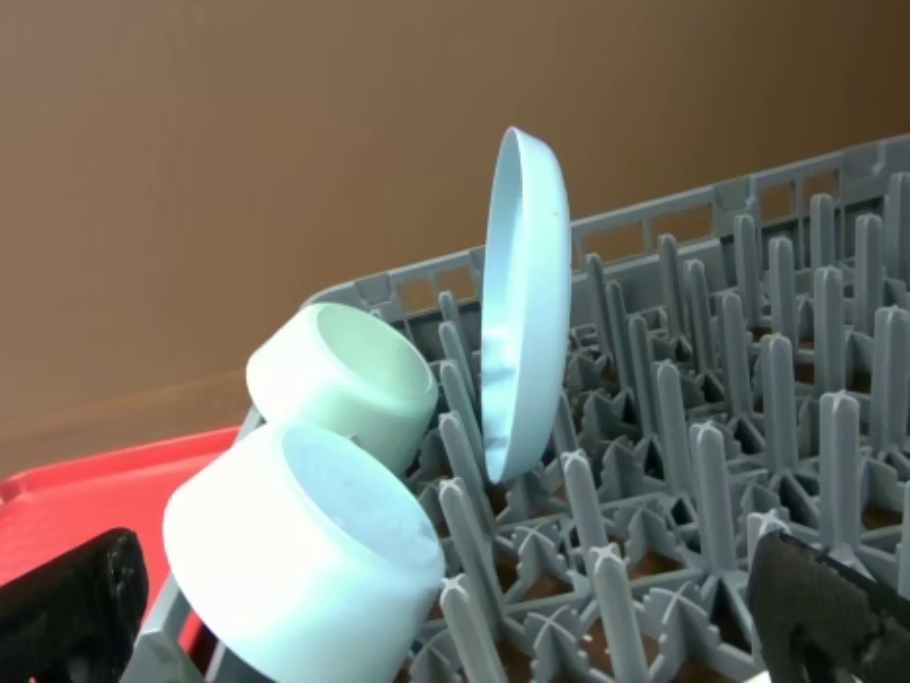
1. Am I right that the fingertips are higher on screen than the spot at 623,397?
no
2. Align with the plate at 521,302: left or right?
right
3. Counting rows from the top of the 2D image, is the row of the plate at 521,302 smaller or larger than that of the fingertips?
smaller
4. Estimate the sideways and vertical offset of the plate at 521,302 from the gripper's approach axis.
1.1in right, 1.0in down
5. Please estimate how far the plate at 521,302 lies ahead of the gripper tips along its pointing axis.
6.7in
